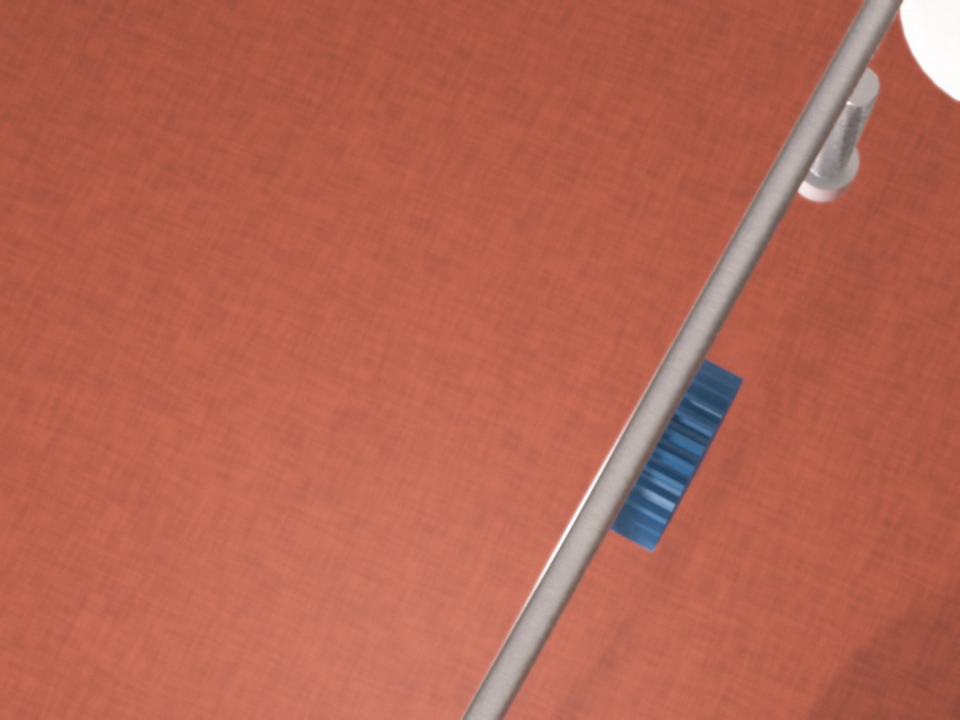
Measured from the camera, the gear at column 677, row 456 is 63 cm away.
distance from the gear at column 677, row 456 to point column 106, row 502 is roughly 46 cm
The photo places point column 707, row 547 at a depth of 105 cm.
